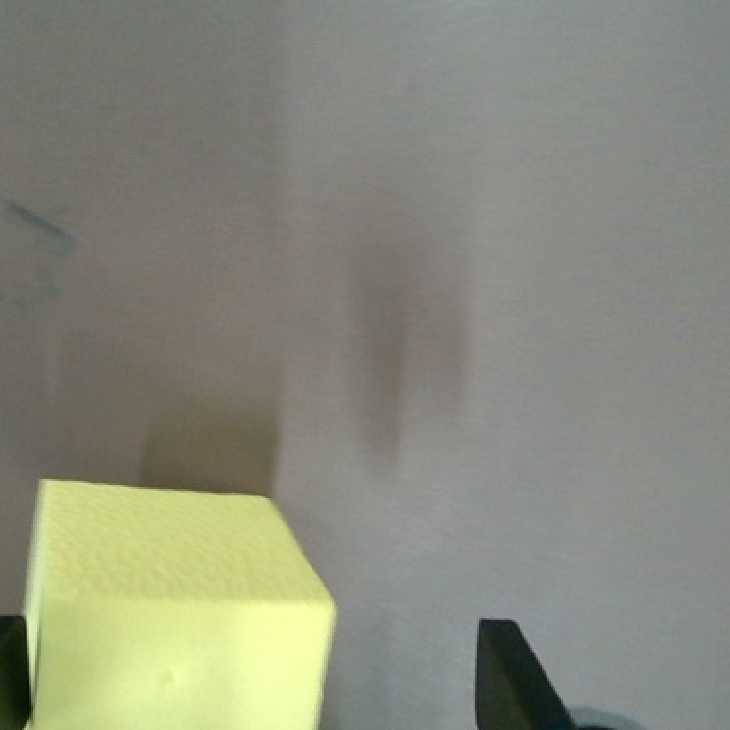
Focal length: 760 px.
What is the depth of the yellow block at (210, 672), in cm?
14.6
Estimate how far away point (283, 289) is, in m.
0.198
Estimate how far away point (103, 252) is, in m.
0.197
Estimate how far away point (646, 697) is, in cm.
21.8
